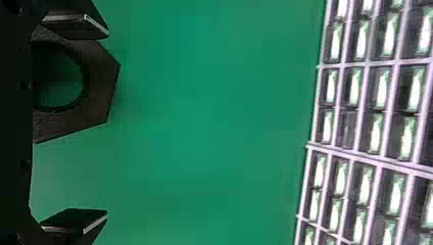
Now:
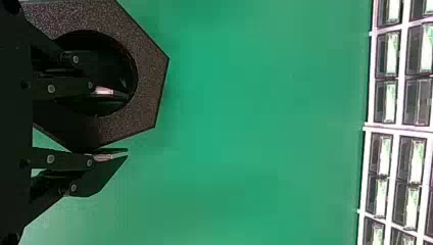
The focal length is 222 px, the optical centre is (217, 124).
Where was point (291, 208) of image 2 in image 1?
[238, 211]
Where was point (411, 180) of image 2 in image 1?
[335, 192]
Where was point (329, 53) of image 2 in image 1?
[280, 81]
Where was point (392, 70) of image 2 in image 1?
[331, 100]
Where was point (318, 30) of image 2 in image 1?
[272, 61]
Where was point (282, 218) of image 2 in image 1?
[230, 219]
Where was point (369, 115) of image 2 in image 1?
[312, 135]
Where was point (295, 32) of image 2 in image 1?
[253, 61]
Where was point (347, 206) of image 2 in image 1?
[288, 211]
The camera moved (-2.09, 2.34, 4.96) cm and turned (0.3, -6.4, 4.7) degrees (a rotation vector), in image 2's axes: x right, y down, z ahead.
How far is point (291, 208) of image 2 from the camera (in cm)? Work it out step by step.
Same point in image 1: (238, 211)
Lens distortion: small
Corrected for the turn = (238, 211) rotated by (-0.3, 6.4, -4.7) degrees = (271, 211)
Parallax in x = 271 - 291 = -20 px
Pixels from centre = 271 - 217 = 54 px
Depth = (focal length × move right - pixels from centre × move ahead) / parallax = (222 × (-2.09) - 54 × 4.96) / (-20) = (-463.98 - 267.84) / (-20) = -731.82 / (-20) = 36.6 cm
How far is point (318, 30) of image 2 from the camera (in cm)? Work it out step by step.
Same point in image 1: (272, 61)
Lens distortion: small
Corrected for the turn = (272, 61) rotated by (-0.3, 6.4, -4.7) degrees = (293, 55)
Parallax in x = 293 - 318 = -25 px
Pixels from centre = 293 - 217 = 76 px
Depth = (focal length × move right - pixels from centre × move ahead) / parallax = (222 × (-2.09) - 76 × 4.96) / (-25) = (-463.98 - 376.96) / (-25) = -840.94 / (-25) = 33.6 cm
